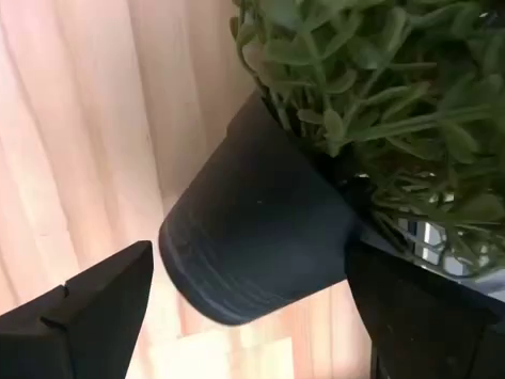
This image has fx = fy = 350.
> As viewed from the wrist camera, by how much is the small green potted plant above or below the gripper's line?
a) up 4.2cm
b) down 4.2cm
a) up 4.2cm
> Is the small green potted plant located at the right of the gripper, in this picture?
a) No
b) Yes
b) Yes
